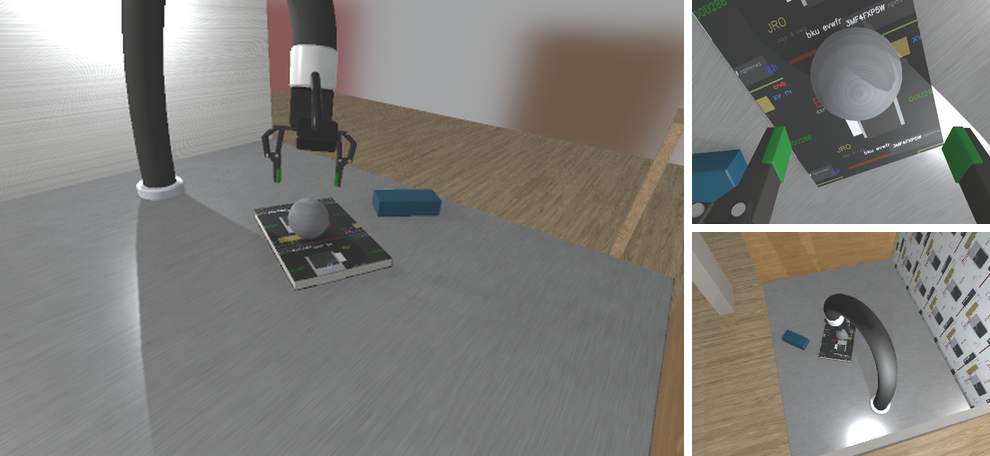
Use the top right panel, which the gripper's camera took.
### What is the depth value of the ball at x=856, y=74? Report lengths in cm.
The depth is 11.3 centimeters.

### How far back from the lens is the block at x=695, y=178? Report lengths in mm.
Estimated at 215 millimeters.

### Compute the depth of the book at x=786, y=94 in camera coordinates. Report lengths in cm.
About 18.9 centimeters.

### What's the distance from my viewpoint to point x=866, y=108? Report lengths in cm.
That's 12.4 centimeters.

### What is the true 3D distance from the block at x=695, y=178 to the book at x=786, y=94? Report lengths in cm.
Close to 13.7 centimeters.

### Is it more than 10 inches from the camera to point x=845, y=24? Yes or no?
no

